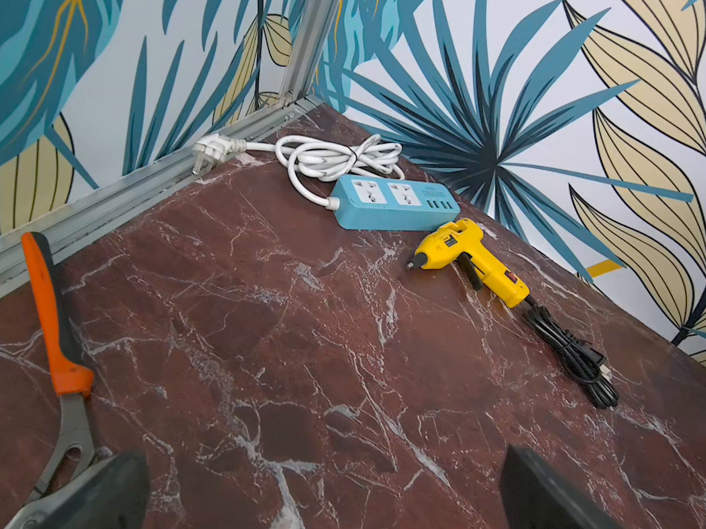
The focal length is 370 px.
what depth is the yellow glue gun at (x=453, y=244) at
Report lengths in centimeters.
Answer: 40.9 centimeters
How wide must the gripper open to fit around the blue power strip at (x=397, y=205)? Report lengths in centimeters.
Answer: 5.7 centimeters
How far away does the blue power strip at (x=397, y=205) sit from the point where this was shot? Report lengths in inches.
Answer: 16.2 inches
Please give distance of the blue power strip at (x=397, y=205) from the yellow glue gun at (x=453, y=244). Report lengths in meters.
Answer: 0.073 meters
